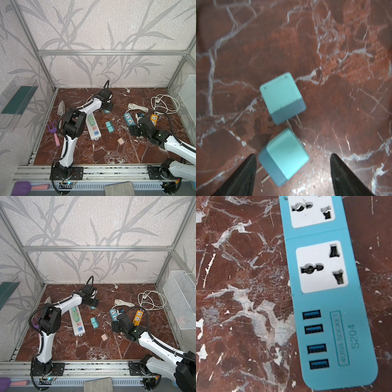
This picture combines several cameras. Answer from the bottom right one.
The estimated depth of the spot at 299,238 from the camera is 195 millimeters.
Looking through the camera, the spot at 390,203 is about 225 millimeters away.
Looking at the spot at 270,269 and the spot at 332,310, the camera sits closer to the spot at 332,310.
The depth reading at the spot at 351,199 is 231 millimeters.
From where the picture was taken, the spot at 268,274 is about 225 millimeters away.
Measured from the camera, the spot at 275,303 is 219 millimeters away.
